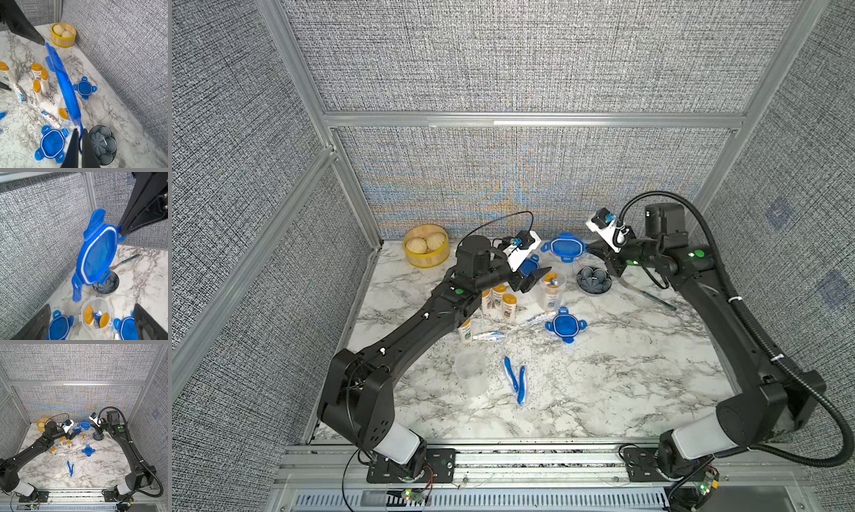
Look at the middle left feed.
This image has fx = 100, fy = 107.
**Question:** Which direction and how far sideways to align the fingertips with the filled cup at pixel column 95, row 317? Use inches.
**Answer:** right by 0.6in

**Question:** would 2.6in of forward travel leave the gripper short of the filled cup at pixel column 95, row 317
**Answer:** yes

